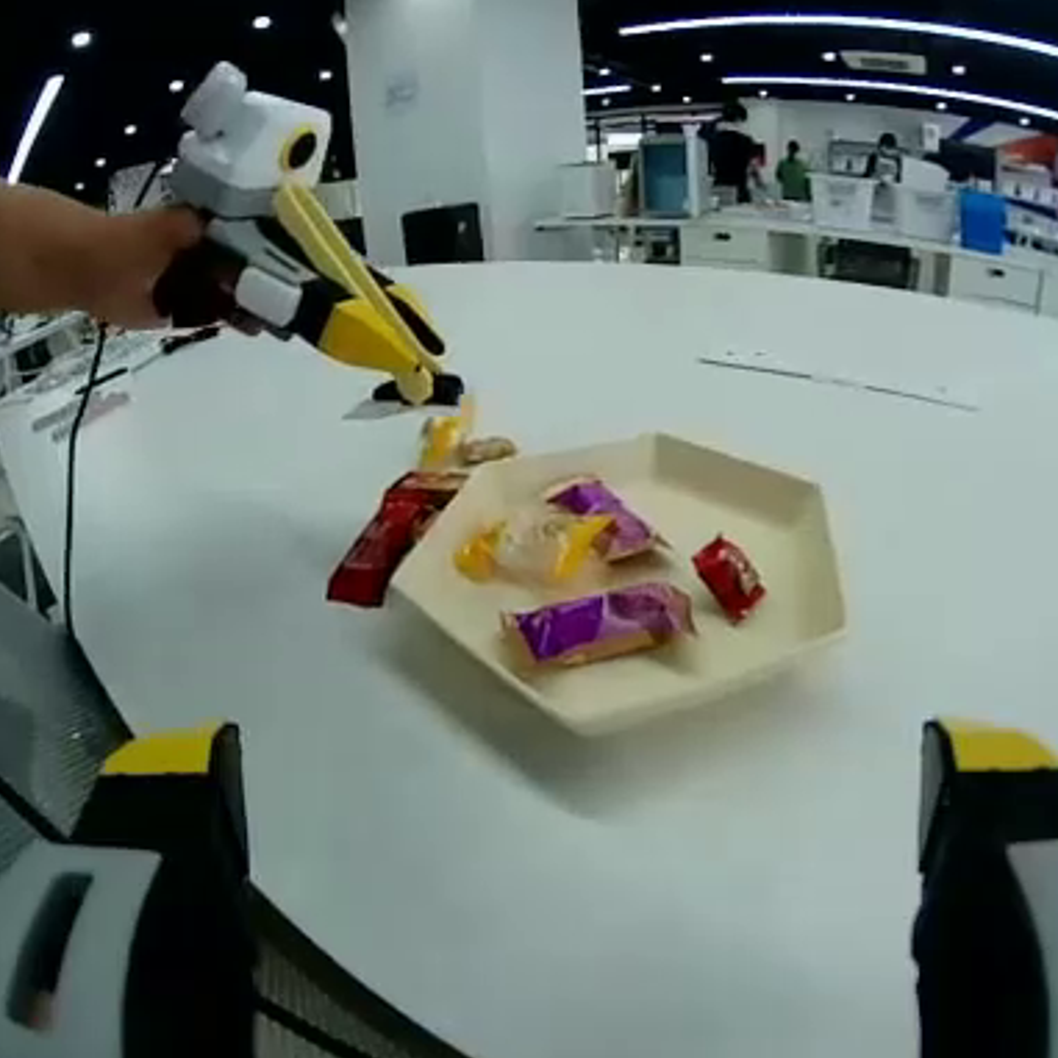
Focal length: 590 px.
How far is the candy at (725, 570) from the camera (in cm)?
27.2
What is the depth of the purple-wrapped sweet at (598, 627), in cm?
24.9
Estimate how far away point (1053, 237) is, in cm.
347.9
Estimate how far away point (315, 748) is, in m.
0.205
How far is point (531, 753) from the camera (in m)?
0.206
